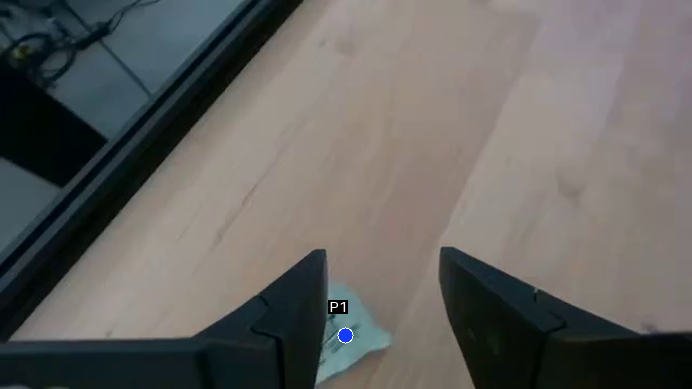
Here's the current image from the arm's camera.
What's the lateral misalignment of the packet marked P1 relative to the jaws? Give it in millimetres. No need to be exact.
11 mm left

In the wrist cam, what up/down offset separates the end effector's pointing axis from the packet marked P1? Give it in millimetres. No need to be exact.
39 mm down

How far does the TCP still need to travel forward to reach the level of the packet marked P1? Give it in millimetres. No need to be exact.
11 mm

